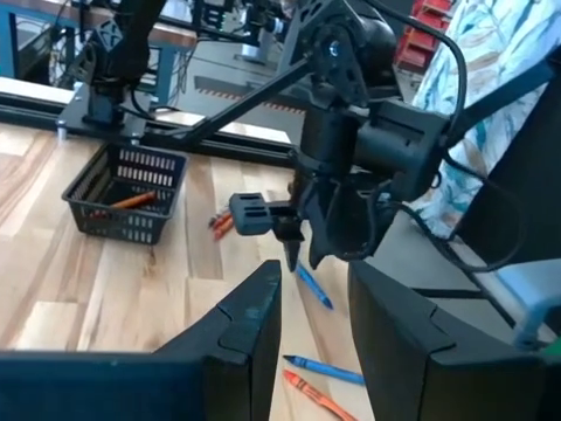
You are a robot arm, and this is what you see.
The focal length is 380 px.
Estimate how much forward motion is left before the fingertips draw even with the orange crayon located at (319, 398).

approx. 16.4 centimeters

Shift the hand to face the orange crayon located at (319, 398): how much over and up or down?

2.1 centimeters to the right, 21.5 centimeters down

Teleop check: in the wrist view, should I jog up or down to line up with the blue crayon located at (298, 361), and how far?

20.1 centimeters down

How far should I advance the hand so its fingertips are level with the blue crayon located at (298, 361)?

approx. 19.4 centimeters

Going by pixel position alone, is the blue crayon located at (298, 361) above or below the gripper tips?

below

